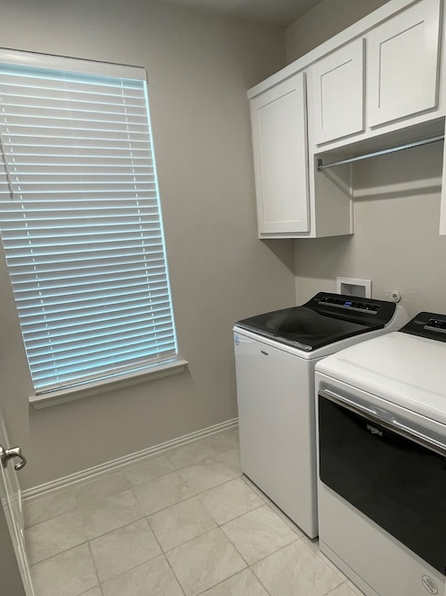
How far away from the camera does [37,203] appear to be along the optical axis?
212 centimetres

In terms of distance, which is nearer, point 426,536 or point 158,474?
point 426,536

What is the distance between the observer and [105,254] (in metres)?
2.30

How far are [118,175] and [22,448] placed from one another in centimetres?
159

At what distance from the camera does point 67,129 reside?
215 centimetres

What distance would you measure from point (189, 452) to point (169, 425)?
0.73ft

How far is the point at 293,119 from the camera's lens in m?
2.16

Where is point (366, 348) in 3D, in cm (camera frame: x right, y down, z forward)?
(58, 21, 158)

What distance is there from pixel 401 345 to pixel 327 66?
4.28 ft

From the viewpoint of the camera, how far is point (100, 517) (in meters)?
2.06

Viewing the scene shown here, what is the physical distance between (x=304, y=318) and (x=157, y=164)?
1.19 metres

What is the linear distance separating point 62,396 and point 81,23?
188 cm

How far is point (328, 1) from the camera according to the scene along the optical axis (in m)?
2.24

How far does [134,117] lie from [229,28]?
0.78 meters

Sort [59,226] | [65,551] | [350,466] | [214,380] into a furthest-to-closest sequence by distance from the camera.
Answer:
[214,380] → [59,226] → [65,551] → [350,466]

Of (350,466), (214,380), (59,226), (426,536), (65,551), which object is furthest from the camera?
(214,380)

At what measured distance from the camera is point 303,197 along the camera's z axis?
2.18 metres

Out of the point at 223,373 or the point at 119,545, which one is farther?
the point at 223,373

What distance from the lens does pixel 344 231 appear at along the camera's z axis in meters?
2.24

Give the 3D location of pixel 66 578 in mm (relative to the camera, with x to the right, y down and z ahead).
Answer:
(-680, 1223, 1697)

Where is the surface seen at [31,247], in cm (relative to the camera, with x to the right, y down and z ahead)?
(-96, -25, 213)

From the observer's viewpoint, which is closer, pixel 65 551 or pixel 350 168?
pixel 65 551

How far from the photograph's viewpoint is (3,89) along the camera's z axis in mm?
2005
